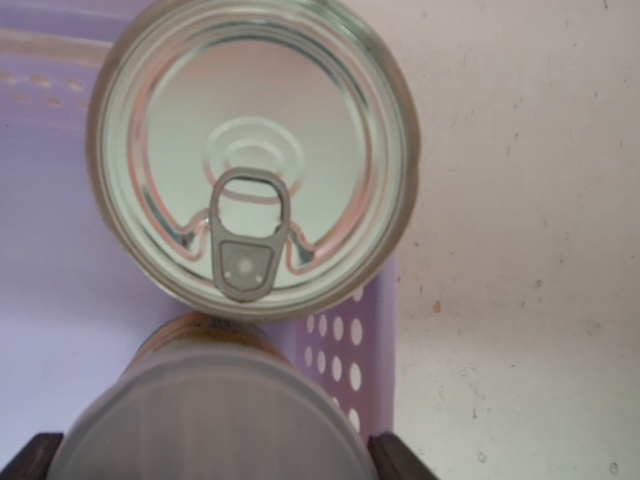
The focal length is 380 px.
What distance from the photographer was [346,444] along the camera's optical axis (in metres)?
0.090

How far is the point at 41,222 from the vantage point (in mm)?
169

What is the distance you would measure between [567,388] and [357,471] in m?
0.213

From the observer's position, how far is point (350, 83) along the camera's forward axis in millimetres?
110

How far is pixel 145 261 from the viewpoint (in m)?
0.091

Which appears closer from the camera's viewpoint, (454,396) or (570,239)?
(454,396)

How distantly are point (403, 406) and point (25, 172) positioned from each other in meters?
0.237

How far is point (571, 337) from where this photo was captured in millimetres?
265

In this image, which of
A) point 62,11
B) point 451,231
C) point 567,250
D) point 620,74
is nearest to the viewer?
point 62,11

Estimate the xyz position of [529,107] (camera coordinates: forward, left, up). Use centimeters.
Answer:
(27.9, -12.5, 7.7)

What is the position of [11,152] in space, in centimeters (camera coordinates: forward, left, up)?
(16.8, 16.3, 4.4)

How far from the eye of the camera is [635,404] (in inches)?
10.71

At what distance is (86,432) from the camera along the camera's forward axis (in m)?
0.072

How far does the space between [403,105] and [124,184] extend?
3.07 inches

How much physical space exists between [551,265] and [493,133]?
8.1cm

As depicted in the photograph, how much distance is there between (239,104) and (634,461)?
29.5 cm

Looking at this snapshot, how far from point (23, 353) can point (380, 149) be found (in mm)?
186

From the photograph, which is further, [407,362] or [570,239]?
[570,239]

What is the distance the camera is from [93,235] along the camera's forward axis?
0.177 meters

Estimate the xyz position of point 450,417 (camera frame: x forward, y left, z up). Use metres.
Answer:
(0.232, -0.067, -0.091)

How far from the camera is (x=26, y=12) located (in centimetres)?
11.8

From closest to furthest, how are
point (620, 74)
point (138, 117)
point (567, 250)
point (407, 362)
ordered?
point (138, 117)
point (407, 362)
point (567, 250)
point (620, 74)

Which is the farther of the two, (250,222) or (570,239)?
(570,239)
